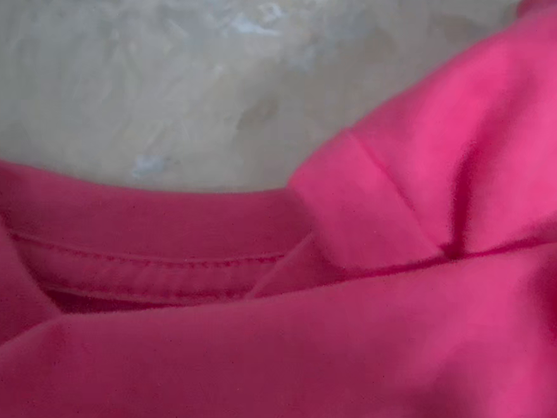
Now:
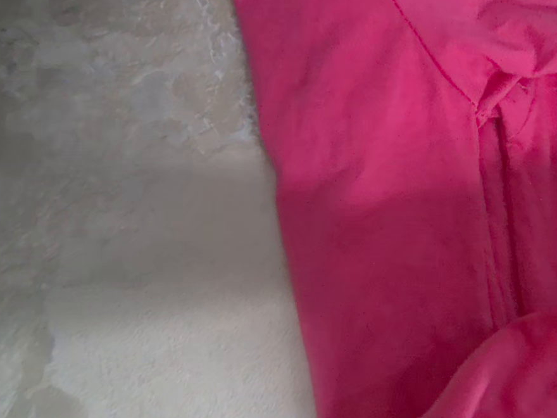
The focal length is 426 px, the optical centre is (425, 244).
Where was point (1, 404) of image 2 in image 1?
out of view
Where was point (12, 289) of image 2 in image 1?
out of view
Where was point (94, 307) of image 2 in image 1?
out of view
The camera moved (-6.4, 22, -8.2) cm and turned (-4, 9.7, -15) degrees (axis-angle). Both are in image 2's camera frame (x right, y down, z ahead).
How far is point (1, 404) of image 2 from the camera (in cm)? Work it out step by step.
In image 1: out of view, so can't triangulate
Estimated depth ~ 13.9 cm
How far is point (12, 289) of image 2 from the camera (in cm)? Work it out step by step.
In image 1: out of view, so can't triangulate
Estimated depth ~ 14.0 cm
